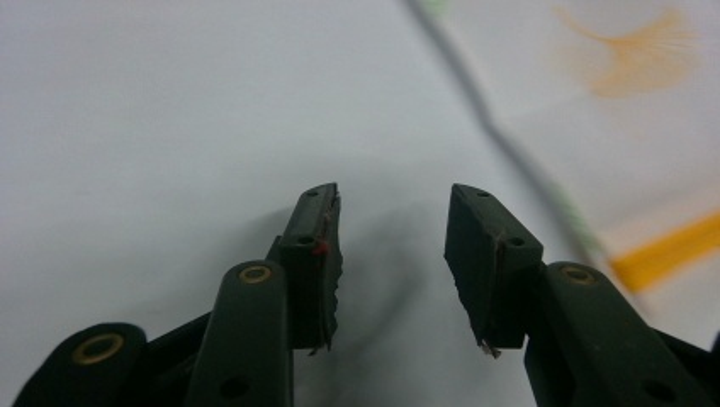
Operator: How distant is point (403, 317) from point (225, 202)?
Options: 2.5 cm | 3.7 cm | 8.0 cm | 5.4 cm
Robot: 8.0 cm
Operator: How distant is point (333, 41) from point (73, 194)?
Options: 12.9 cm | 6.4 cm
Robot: 12.9 cm
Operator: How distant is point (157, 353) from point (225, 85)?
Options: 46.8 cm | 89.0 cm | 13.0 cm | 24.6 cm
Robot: 13.0 cm
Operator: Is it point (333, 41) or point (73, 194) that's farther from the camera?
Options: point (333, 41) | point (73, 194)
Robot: point (333, 41)
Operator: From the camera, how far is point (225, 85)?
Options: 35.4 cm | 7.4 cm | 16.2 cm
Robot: 16.2 cm
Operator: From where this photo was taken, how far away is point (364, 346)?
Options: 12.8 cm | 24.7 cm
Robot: 12.8 cm
